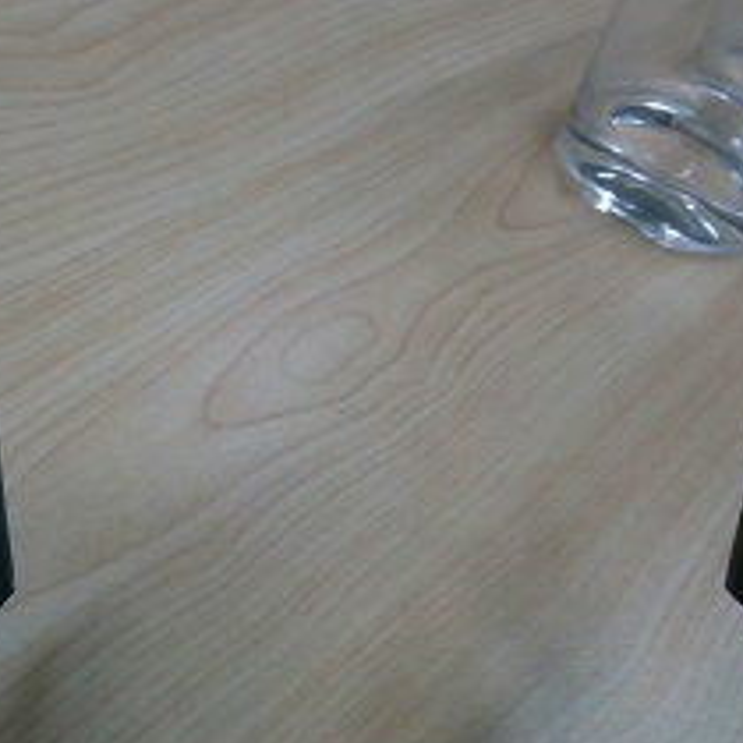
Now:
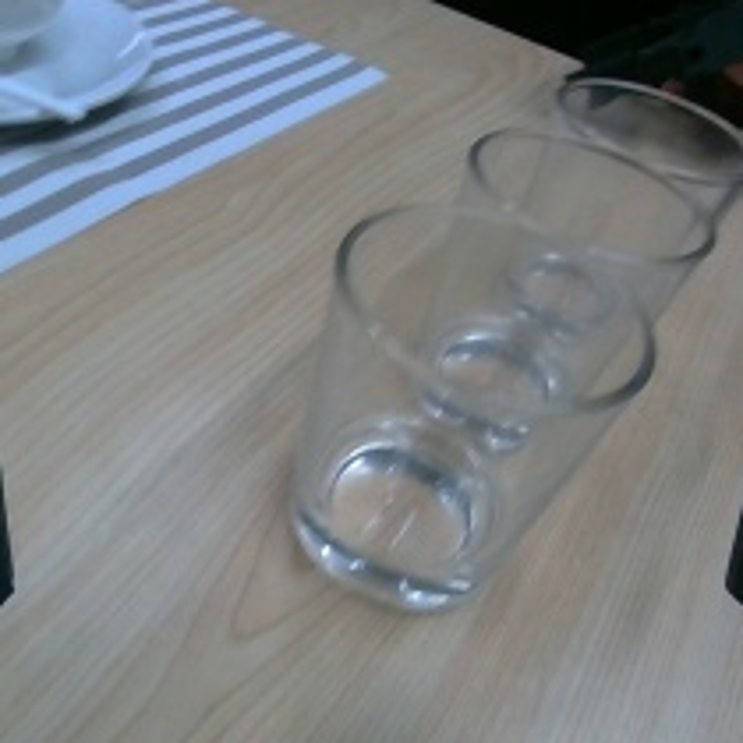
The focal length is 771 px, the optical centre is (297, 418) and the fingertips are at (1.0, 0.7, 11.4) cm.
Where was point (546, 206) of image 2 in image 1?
out of view
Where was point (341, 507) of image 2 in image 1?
[622, 137]
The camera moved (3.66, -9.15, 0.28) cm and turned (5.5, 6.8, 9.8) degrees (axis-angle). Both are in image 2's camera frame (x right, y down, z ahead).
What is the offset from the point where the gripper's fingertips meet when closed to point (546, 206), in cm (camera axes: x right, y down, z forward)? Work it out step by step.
In image 1: out of view, so can't triangulate
Estimated depth: about 26.6 cm
Right of the camera = (x - centre x) * depth / focal length = (546 - 297) * 26.6 / 771 = 8.6 cm
Down from the camera = (y - centre y) * depth / focal length = (206 - 418) * 26.6 / 771 = -7.3 cm
From the fingertips = (right, down, depth) - fingertips = (8.6, -7.3, 26.6) - (1.0, 0.7, 11.4) = (7.6, -8.0, 15.2) cm
Would closing now pinch that exact spot? no
